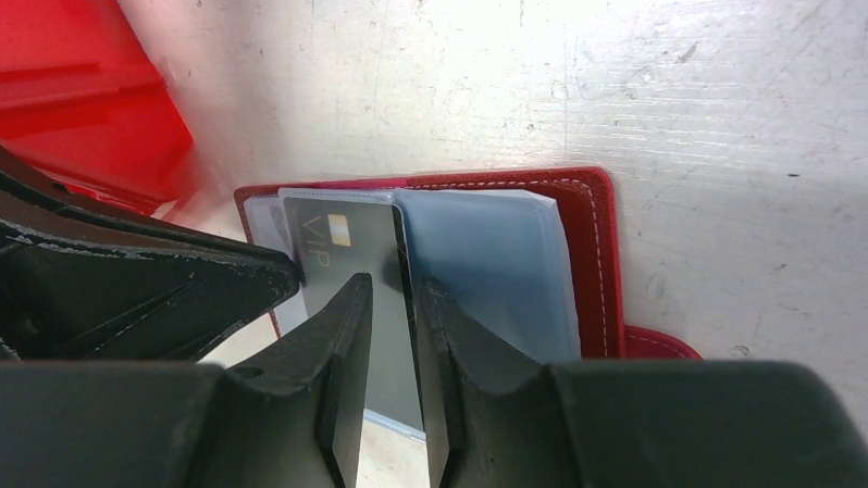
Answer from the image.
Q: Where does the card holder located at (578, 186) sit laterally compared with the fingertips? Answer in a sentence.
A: For the fingers to line up with the card holder located at (578, 186), the hand should shift 1.7 inches to the right.
